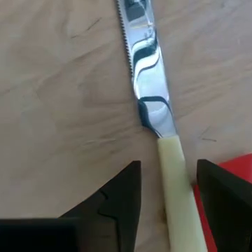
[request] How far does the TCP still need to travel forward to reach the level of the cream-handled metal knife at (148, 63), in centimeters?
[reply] 1.5 cm
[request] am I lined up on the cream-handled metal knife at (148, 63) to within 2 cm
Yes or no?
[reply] no
